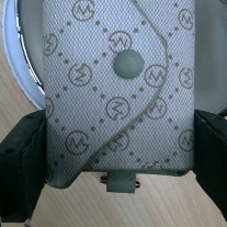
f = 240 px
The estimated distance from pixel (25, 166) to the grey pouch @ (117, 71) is 4.3 cm.
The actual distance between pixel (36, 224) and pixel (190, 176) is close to 15.1 cm.
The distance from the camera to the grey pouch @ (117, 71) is 8.3 cm.
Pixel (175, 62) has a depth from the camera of 8.5 cm.
